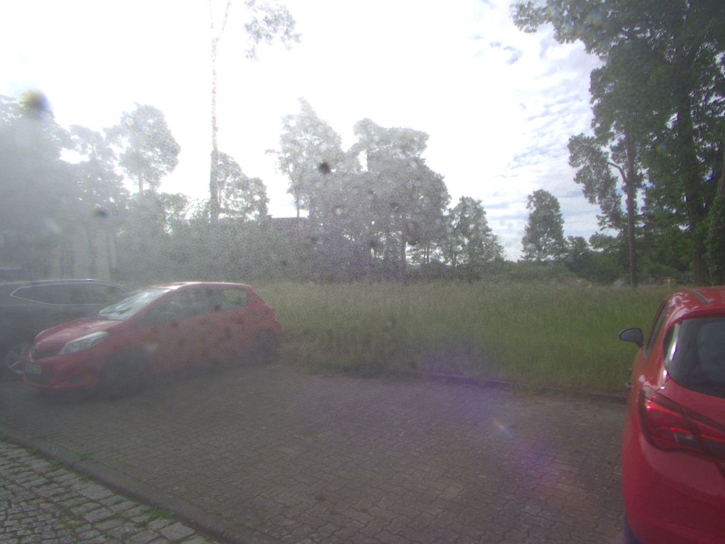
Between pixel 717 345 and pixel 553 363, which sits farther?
pixel 553 363

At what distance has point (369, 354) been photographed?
7643mm

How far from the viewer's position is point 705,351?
216 cm

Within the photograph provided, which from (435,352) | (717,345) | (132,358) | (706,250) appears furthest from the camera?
(706,250)

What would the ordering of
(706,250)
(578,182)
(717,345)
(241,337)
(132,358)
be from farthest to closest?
1. (578,182)
2. (706,250)
3. (241,337)
4. (132,358)
5. (717,345)

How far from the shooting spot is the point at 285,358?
328 inches

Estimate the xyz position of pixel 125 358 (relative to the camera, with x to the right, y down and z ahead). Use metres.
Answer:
(-3.17, 1.12, 6.06)

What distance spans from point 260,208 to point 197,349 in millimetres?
69234

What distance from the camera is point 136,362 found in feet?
20.4

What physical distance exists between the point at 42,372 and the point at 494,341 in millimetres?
6488

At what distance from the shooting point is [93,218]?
7554cm

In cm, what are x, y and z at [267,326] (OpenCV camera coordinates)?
(-172, 97, 818)

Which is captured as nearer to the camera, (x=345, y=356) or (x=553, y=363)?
(x=553, y=363)

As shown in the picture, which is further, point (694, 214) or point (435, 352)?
point (694, 214)

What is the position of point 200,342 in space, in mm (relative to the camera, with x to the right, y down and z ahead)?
(-2532, 1058, 7034)

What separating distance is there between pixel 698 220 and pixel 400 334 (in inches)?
922

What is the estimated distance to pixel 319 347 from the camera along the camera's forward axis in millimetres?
8334

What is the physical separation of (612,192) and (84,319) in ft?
147

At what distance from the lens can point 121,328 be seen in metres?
6.17

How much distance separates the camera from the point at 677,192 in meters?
22.7

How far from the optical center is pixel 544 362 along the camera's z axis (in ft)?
21.1

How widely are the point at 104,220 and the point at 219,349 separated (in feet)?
244

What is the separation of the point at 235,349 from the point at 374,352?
2367 mm
